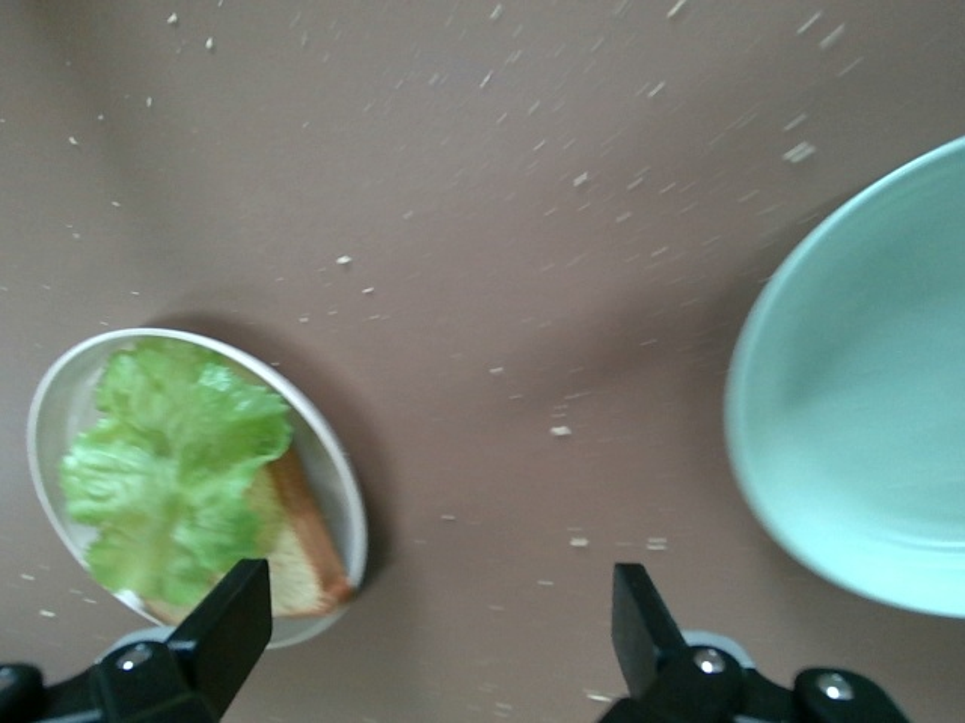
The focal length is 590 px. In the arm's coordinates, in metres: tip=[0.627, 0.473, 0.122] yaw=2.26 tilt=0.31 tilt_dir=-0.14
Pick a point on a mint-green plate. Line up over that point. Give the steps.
Mint-green plate: pixel (846, 405)
Where the gripper would land: (522, 403)
Error right in the image ~ 0.139 m
Error up in the image ~ 0.012 m
Image right, in the arm's axes = (cos(yaw), sin(yaw)) = (cos(2.26), sin(2.26)) = (-0.636, 0.772)
Image up, in the arm's axes = (-sin(yaw), cos(yaw)) = (-0.772, -0.636)
Move = error right * image right + error up * image up = 0.139 * (-0.636, 0.772) + 0.012 * (-0.772, -0.636) = (-0.098, 0.100) m
Goal = tip + move = (0.627, 0.473) + (-0.098, 0.100) = (0.529, 0.573) m
Length of the move = sqrt((-0.098)**2 + 0.100**2) = 0.140 m
Lined up already (within 0.02 m)? 0.140 >= 0.02, so no
